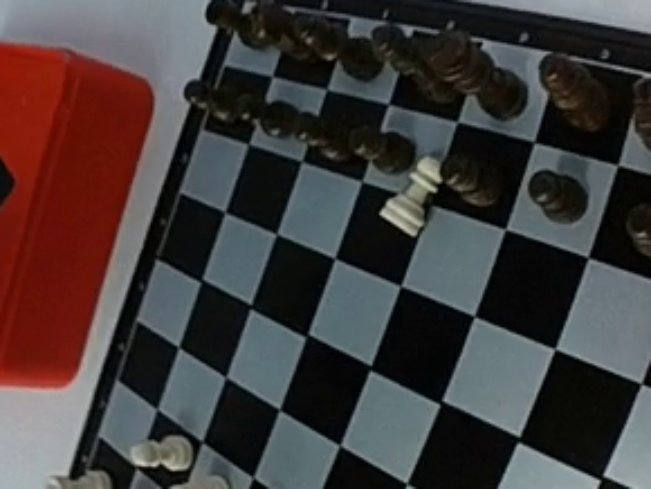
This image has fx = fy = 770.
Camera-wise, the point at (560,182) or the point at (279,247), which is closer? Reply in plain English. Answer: Should be the point at (560,182).
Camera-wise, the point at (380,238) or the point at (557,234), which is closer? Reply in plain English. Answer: Should be the point at (557,234).
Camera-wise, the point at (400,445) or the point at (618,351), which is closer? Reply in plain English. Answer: Should be the point at (618,351).
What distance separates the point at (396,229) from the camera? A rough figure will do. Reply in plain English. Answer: Close to 29 cm.
